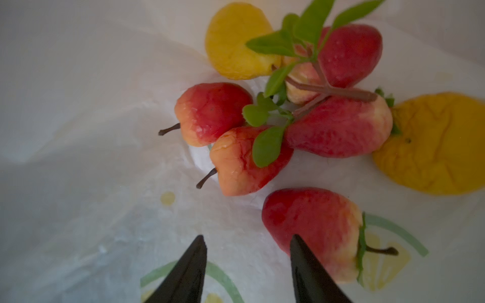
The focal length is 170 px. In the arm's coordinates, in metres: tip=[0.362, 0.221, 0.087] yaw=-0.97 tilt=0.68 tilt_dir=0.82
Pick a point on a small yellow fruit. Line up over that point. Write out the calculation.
Small yellow fruit: pixel (432, 159)
Spot straight below the gripper: (258, 218)
Gap right in the picture ≈ 0.109 m
Gap up in the picture ≈ 0.043 m
Picture right, in the arm's axes = (cos(yaw), sin(yaw)) = (cos(-0.97), sin(-0.97)) = (0.565, -0.825)
Picture up, in the arm's axes = (-sin(yaw), cos(yaw)) = (0.825, 0.565)
Move = gap right × picture right + gap up × picture up = 0.109 × (0.565, -0.825) + 0.043 × (0.825, 0.565) = (0.097, -0.066) m
Goal = tip + move = (0.362, 0.221) + (0.097, -0.066) = (0.459, 0.155) m
Length of the move = √(0.097² + (-0.066)²) = 0.117 m
Lined up before the move (within 0.02 m)? 0.117 ≥ 0.02, so no
